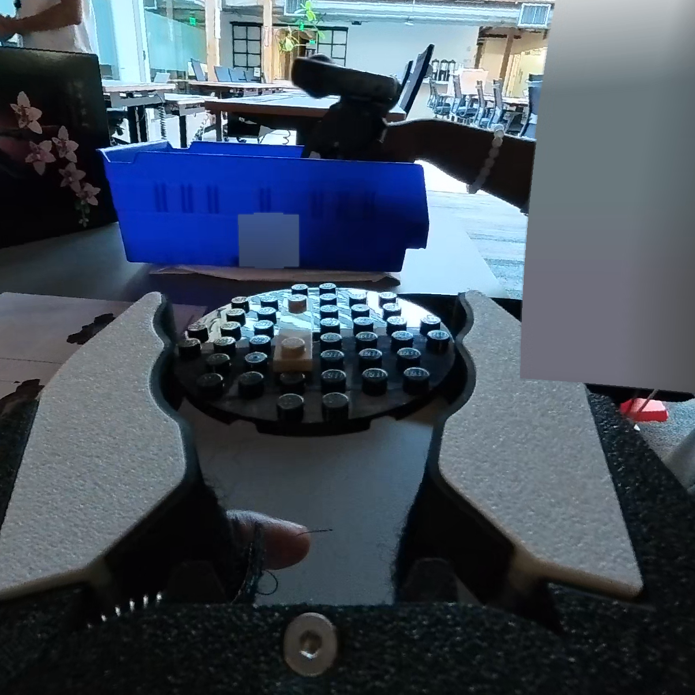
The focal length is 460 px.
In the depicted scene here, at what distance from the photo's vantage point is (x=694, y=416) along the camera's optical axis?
4.565 ft

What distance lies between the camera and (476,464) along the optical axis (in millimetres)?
77

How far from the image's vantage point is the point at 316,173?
15.57 inches

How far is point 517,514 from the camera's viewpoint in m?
0.070

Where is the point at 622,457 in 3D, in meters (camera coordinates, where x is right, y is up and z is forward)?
(0.043, -0.017, 0.080)

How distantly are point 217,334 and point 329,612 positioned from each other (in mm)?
82

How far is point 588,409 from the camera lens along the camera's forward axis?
0.290 feet

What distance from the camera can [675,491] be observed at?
0.246 ft

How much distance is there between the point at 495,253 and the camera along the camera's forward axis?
256.5 cm

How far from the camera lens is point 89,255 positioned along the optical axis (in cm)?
46.6

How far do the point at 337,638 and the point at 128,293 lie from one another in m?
0.401

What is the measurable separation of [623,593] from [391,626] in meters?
0.031

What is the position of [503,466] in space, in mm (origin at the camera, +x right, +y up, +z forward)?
(24, -18, 77)

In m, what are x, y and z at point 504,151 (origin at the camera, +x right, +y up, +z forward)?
(0.168, 0.215, 0.509)

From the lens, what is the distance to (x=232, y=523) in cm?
19.2

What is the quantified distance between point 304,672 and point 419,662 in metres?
0.012
